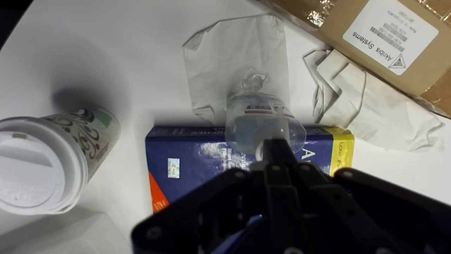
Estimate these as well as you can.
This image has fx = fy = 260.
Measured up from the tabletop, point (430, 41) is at 0.047 m.
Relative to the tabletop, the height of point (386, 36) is 0.045 m.
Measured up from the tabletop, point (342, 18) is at 0.043 m.
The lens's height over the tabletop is 0.312 m.
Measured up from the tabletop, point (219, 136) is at 0.038 m.
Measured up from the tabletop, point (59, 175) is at 0.127 m.
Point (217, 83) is 0.000 m above the tabletop.
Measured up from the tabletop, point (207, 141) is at 0.042 m.
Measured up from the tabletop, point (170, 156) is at 0.043 m.
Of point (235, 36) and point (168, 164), point (168, 164) is higher.
